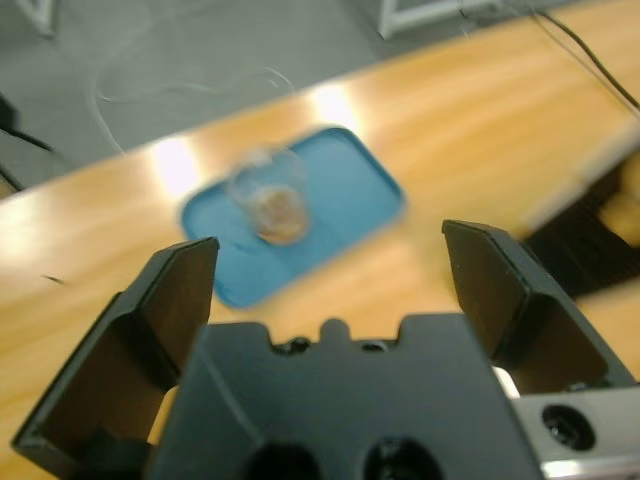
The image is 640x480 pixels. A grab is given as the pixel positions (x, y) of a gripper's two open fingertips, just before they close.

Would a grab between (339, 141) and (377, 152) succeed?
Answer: No

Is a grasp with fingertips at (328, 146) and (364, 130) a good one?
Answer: Yes

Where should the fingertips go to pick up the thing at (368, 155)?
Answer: [[352, 159], [367, 138]]

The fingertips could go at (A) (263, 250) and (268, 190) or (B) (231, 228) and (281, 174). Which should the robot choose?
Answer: A

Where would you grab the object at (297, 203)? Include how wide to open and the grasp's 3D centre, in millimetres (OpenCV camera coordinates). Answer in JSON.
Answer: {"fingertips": [[268, 253], [288, 184]], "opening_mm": 87, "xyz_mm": [-52, -46, 325]}

